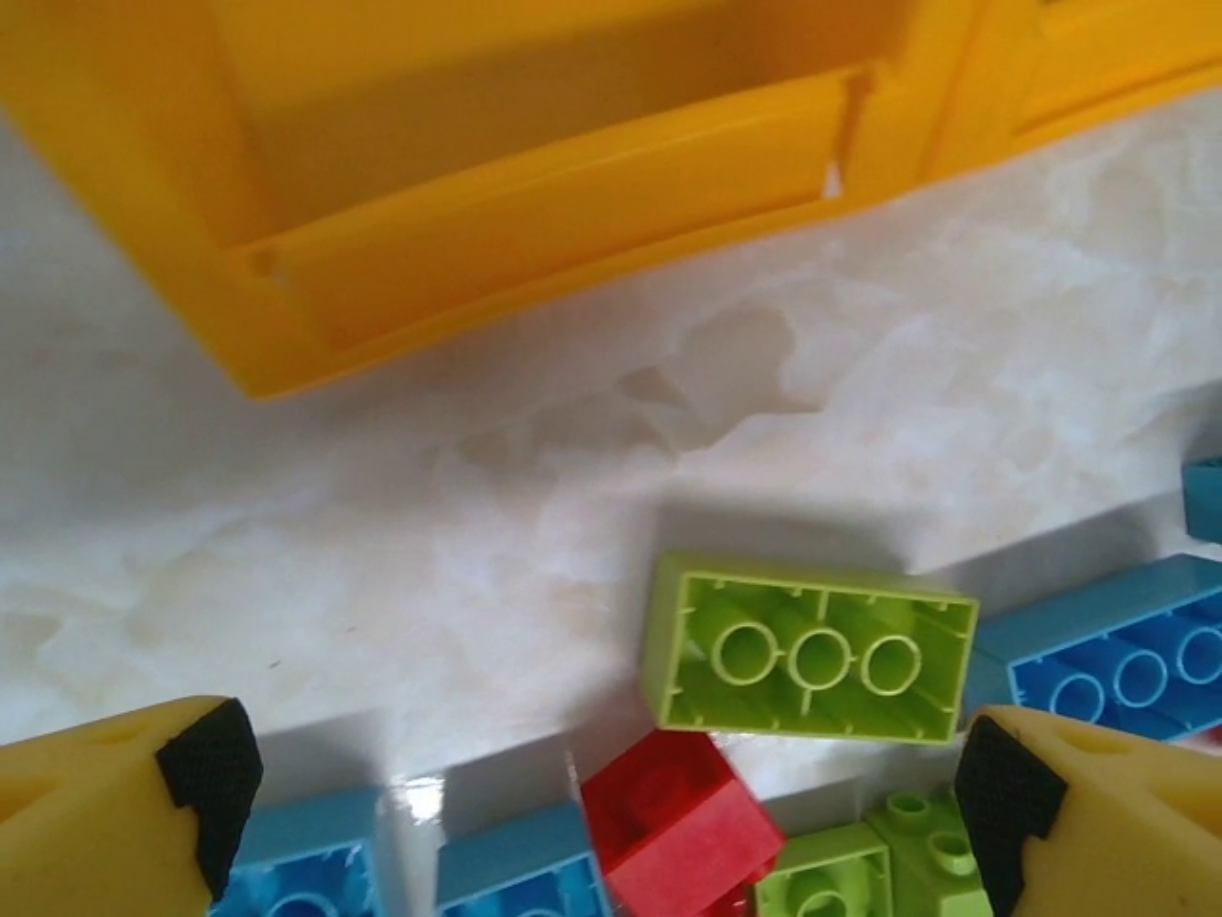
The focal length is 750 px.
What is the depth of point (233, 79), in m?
0.138
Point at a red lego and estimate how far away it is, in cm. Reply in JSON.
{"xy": [678, 822], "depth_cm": 13.9}
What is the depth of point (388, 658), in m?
0.158
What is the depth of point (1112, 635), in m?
0.171
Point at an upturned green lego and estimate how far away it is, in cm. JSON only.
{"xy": [812, 660], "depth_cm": 15.6}
